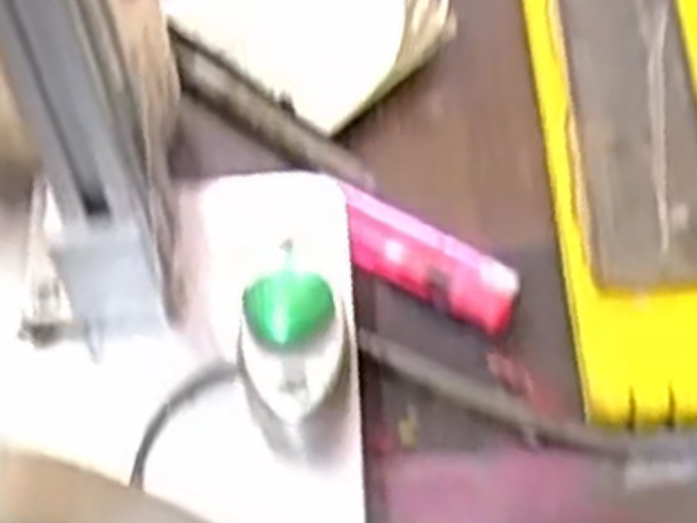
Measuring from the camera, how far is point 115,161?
0.340m

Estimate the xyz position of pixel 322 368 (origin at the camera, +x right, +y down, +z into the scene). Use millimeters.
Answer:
(-7, 27, 342)

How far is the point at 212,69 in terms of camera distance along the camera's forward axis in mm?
460

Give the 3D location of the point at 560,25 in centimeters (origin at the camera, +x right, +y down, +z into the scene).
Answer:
(7.2, -8.0, 45.1)

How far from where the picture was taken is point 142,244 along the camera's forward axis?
357 mm

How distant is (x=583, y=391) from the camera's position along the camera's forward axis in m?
0.376

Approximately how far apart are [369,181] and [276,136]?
0.128 feet

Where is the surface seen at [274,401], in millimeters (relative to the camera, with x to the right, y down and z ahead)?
(-18, 35, 336)

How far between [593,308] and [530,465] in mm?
51

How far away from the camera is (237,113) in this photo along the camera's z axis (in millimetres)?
458

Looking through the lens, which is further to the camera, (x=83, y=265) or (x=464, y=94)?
(x=464, y=94)

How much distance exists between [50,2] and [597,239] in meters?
0.180

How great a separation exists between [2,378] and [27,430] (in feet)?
0.052

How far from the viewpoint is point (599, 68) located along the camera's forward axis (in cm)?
43.9

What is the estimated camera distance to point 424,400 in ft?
1.264

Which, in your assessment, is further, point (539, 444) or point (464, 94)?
point (464, 94)

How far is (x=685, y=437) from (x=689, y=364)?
0.021 m

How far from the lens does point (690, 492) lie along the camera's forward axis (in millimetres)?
363

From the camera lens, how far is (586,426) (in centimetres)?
37.2

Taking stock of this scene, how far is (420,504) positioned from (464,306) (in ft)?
0.206
